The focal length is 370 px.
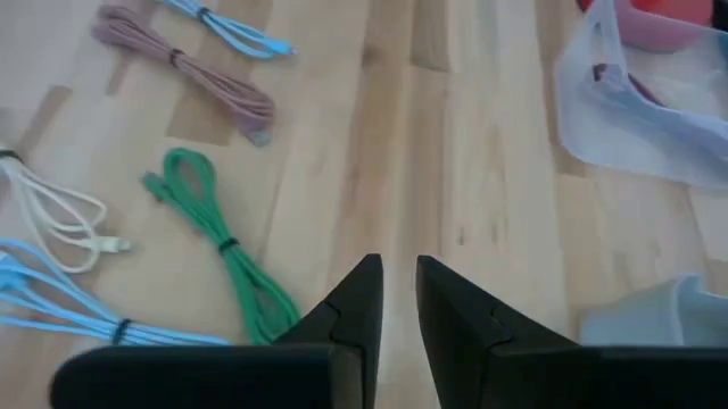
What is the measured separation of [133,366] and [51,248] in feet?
0.843

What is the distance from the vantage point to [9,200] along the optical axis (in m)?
0.235

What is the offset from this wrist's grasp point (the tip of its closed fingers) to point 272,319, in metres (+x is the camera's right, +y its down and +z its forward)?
(-0.067, 0.051, 0.115)

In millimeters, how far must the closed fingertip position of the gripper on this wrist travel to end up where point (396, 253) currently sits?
155

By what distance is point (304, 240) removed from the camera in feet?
0.840

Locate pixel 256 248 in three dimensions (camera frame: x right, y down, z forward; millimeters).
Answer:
(-73, 29, 249)

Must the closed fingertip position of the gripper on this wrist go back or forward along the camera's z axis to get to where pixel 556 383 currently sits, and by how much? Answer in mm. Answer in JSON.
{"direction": "back", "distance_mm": 68}

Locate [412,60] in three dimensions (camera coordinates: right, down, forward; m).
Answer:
(0.044, -0.134, 0.339)

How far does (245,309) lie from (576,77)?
34.1 centimetres

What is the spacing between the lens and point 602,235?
0.296m

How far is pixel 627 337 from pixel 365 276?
0.698 ft

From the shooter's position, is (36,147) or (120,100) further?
(120,100)

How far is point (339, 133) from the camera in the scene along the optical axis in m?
0.295

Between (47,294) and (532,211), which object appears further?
(532,211)

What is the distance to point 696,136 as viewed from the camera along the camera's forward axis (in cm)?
27.6

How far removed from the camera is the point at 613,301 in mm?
275

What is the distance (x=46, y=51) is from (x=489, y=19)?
0.396m

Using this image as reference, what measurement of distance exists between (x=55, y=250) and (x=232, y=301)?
0.113 m

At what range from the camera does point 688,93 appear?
0.377 meters

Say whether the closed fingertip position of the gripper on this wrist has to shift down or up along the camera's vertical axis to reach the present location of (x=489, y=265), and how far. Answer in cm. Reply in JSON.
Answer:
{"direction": "down", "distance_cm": 2.5}

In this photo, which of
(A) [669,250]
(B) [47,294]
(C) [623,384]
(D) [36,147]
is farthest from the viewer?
(A) [669,250]

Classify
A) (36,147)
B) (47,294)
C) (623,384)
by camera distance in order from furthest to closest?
(36,147), (47,294), (623,384)

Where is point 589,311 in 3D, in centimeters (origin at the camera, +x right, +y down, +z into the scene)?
(16.6, 7.8, 26.8)

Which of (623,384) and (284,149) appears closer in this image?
(623,384)

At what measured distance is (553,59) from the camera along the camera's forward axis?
36.9cm

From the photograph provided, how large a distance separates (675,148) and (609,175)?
64 mm

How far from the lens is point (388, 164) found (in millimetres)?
292
